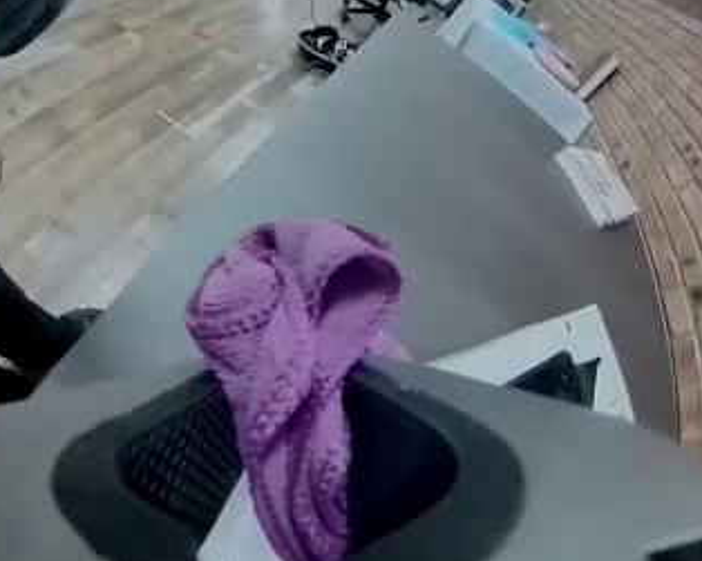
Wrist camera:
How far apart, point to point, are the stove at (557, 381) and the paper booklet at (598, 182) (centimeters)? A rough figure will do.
61
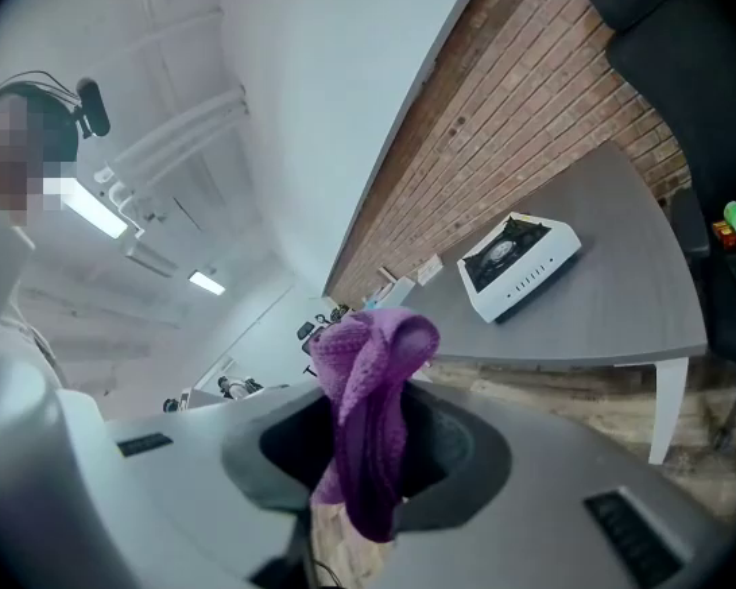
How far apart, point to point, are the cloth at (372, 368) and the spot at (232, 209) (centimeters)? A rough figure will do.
341
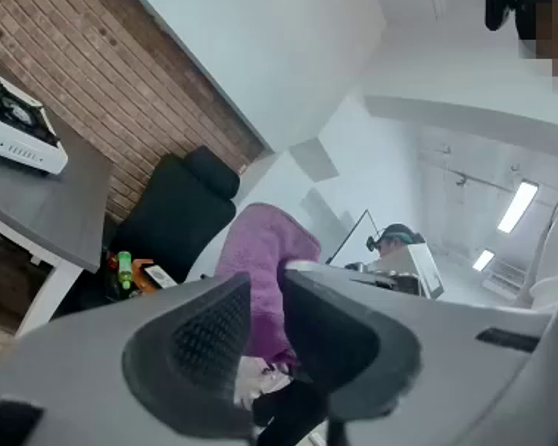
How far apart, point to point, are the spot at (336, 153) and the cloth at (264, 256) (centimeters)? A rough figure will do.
140
